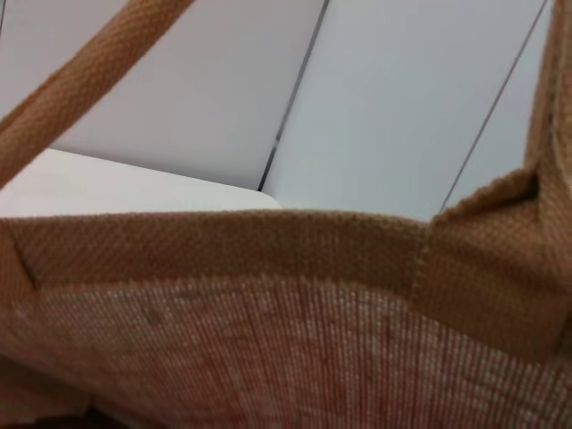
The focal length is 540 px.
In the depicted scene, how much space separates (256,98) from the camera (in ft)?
2.670

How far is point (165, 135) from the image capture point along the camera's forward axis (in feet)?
2.677

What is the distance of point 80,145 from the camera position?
0.779 m

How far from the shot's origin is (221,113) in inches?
32.02

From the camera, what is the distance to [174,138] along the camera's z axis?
0.815 meters

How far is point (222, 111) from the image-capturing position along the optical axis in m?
0.813

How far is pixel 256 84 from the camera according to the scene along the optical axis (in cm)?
81.4

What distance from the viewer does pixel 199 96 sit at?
2.661 ft

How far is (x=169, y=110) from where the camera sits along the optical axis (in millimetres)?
810
